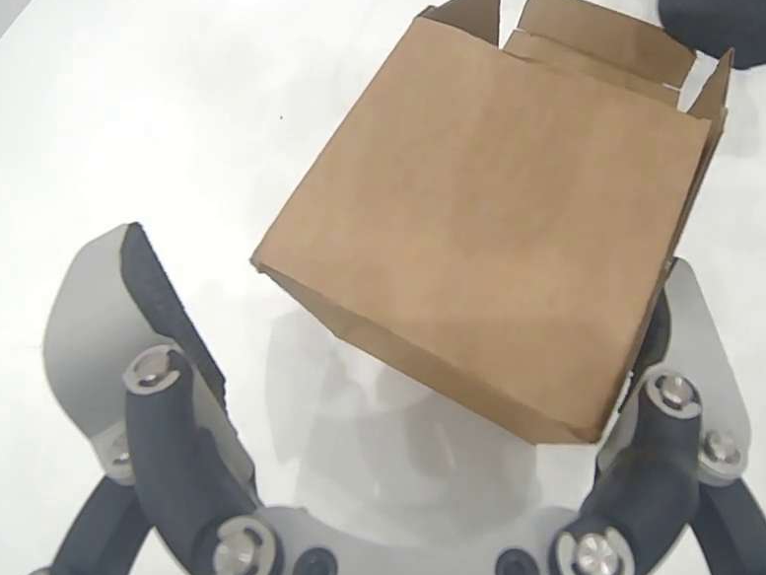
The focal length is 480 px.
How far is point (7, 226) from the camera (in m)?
0.21
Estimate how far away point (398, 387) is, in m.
0.17
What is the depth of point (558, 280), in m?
0.10
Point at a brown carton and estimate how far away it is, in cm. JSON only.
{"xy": [484, 226], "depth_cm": 10.3}
